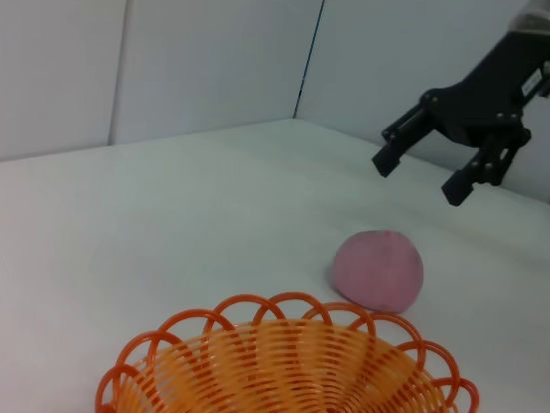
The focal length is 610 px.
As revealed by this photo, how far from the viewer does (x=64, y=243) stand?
0.395 metres

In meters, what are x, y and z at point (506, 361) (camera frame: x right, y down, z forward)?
(0.145, 0.097, 0.386)

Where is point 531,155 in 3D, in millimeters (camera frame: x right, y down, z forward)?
(322, -65, 777)

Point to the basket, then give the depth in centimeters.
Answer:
(292, 388), 29.5 centimeters

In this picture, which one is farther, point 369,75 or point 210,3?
point 369,75

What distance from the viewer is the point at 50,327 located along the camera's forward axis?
312 mm

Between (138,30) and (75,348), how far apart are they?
349mm

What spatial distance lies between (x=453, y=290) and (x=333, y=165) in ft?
0.914

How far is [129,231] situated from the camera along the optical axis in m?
0.432

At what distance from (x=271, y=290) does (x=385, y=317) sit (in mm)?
97

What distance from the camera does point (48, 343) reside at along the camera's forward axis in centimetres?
30.0

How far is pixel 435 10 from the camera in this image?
77.5 centimetres

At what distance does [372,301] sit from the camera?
0.400 m

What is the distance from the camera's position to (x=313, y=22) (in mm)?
819

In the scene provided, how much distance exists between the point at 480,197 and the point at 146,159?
395 millimetres

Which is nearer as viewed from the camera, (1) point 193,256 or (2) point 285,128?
(1) point 193,256

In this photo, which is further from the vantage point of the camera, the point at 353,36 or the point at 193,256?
the point at 353,36

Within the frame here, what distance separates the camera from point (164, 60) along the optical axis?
606 millimetres
